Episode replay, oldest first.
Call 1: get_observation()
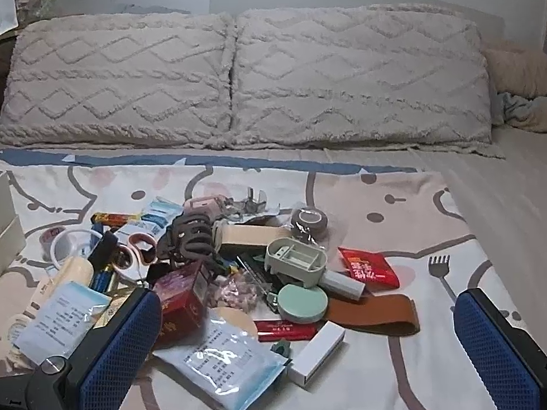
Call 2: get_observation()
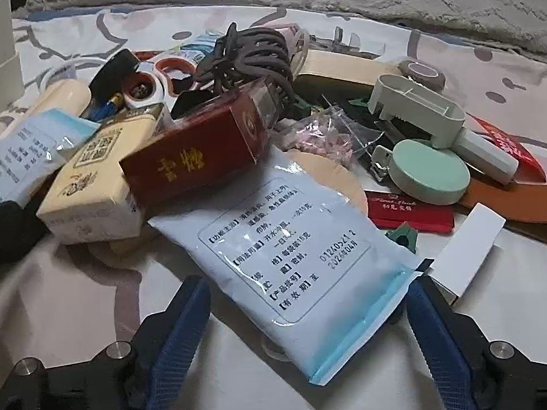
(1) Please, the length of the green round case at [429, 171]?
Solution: 5.7 cm
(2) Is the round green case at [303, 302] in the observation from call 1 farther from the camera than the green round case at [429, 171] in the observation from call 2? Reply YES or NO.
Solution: YES
